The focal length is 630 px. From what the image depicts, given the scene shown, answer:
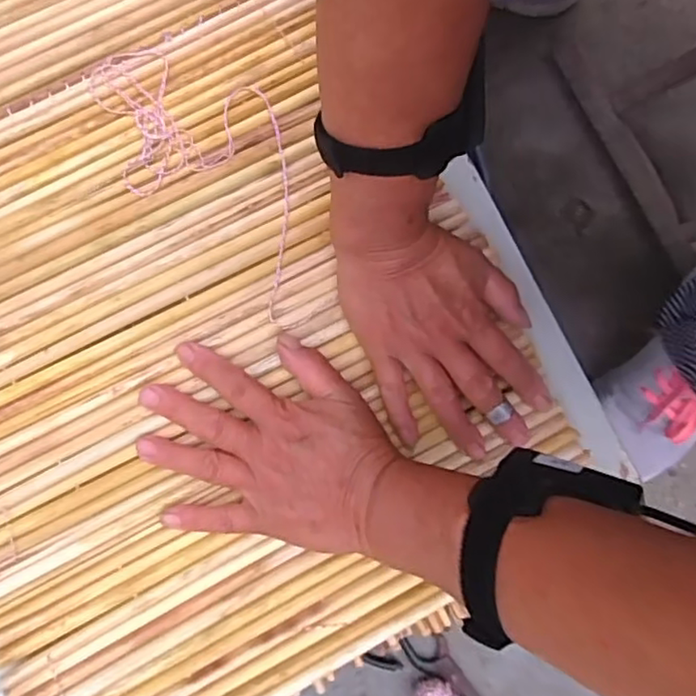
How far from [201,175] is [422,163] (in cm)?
16.5

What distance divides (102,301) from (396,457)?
209 millimetres

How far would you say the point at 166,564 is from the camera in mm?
405

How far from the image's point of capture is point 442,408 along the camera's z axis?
42.5 centimetres

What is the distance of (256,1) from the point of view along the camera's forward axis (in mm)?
427

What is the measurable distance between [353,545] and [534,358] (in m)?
0.173

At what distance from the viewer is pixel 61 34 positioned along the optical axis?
39.9 cm

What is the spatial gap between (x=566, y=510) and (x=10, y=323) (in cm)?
33.3

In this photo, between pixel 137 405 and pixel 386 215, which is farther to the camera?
pixel 137 405

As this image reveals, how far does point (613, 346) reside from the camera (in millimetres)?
669

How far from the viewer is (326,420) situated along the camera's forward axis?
0.394 meters

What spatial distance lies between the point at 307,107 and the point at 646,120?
0.421 m

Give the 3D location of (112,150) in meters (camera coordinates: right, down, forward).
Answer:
(-0.163, -0.138, 0.402)

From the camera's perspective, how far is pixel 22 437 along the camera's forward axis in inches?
15.35

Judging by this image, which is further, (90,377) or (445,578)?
(90,377)

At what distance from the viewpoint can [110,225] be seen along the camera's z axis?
15.65 inches

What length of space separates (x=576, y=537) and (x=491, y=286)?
177 mm

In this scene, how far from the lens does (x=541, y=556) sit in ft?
0.975

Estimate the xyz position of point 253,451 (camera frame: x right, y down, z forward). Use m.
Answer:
(-0.061, 0.059, 0.395)

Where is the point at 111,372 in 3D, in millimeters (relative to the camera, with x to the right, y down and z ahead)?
(-156, 14, 401)
